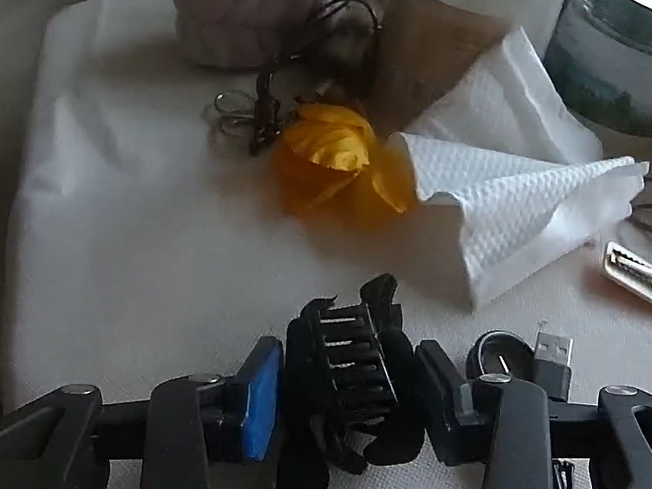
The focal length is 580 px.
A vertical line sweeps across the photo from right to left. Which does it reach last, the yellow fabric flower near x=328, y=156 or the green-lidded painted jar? the yellow fabric flower
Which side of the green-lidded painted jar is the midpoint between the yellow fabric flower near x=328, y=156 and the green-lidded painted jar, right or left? left
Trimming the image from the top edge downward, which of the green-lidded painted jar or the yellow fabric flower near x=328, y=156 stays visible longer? the yellow fabric flower
